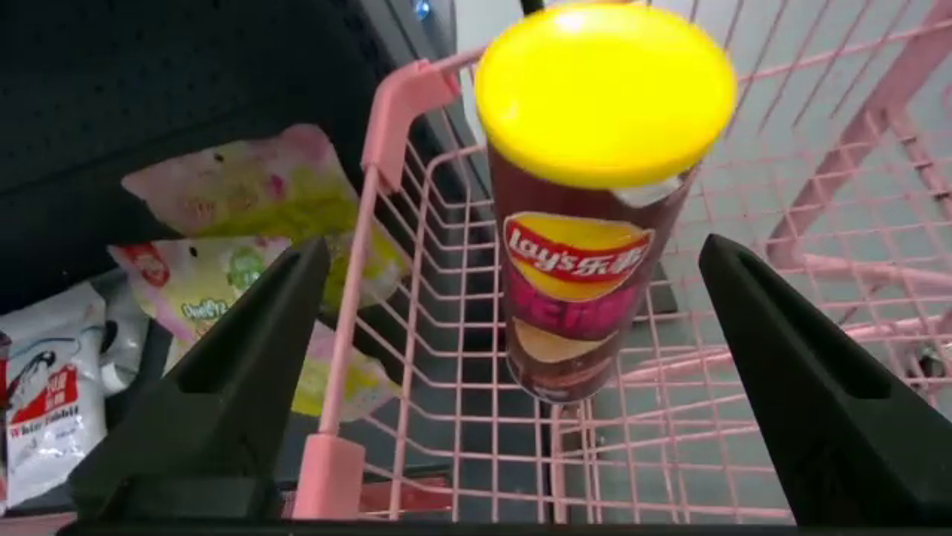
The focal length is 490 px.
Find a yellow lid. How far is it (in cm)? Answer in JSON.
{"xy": [606, 84], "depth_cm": 12.4}
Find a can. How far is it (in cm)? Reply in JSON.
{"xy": [603, 118], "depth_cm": 11.9}
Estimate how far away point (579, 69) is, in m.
0.13
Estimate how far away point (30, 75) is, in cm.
41.0
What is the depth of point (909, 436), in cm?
7.0
